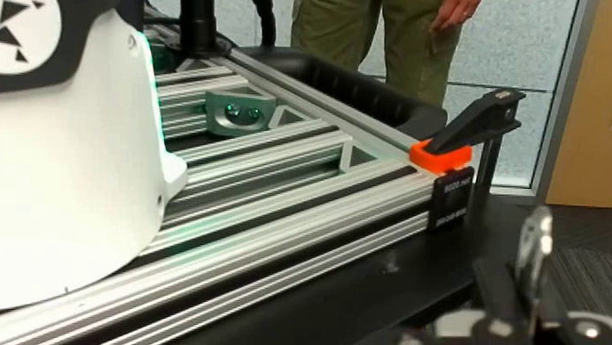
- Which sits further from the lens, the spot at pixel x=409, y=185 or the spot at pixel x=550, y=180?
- the spot at pixel x=550, y=180
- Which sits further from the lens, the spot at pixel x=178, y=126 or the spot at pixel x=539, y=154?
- the spot at pixel x=539, y=154
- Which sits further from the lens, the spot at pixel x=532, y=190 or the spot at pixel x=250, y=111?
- the spot at pixel x=532, y=190
